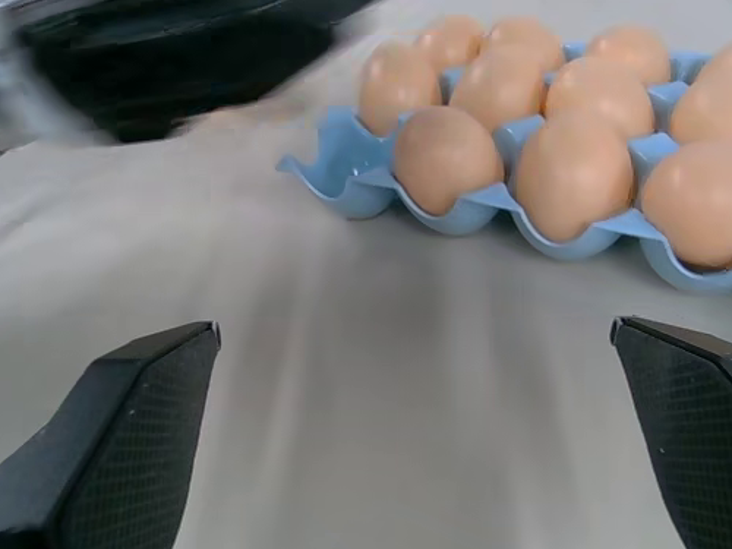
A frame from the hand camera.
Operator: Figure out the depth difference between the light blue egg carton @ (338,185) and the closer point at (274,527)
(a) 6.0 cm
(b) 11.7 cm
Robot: b
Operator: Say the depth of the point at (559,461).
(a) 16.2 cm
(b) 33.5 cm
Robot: a
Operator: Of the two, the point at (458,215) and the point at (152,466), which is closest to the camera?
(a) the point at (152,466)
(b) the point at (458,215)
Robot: a
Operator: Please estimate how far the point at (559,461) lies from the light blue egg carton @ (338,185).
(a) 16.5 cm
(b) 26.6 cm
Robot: a
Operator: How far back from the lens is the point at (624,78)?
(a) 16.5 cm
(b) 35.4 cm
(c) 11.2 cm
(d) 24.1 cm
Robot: d
